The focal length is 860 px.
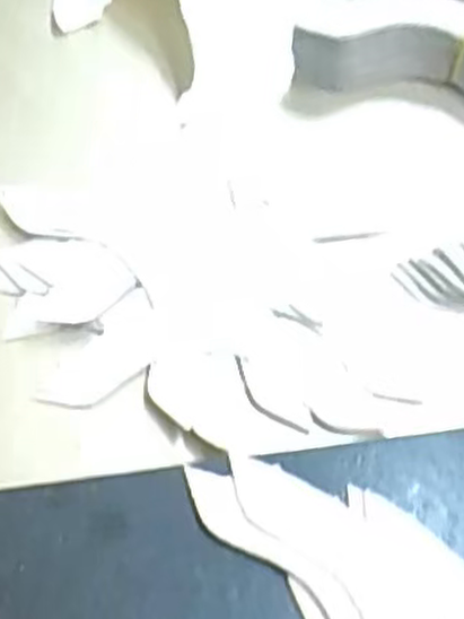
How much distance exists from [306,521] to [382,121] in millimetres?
251

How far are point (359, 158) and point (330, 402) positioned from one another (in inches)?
6.02

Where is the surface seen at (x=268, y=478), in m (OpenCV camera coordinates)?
(0.015, 0.072, 0.370)

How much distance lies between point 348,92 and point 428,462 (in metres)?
0.233

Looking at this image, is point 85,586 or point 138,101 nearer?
point 85,586

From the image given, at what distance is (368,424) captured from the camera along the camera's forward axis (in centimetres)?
41.4

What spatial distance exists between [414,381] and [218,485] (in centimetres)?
12.0

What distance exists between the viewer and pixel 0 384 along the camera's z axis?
410 millimetres

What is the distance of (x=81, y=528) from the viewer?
1.172 ft

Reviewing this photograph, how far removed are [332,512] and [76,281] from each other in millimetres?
167

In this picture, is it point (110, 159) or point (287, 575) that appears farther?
point (110, 159)

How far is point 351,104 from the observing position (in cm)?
51.5

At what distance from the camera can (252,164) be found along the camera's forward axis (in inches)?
18.73

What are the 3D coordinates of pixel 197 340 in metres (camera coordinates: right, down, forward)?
(-0.017, 0.015, 0.418)

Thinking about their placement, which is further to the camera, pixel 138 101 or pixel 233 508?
pixel 138 101

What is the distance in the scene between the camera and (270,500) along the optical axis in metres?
0.364

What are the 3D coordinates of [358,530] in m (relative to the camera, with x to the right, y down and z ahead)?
(0.051, 0.090, 0.357)

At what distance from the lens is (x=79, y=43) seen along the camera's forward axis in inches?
20.16

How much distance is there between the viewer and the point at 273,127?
1.640ft

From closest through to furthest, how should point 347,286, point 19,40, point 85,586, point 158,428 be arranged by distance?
point 85,586 → point 158,428 → point 347,286 → point 19,40

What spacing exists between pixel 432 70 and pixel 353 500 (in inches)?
10.34

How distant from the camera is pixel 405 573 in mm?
347

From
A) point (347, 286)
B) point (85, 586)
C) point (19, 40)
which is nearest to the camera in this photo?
point (85, 586)
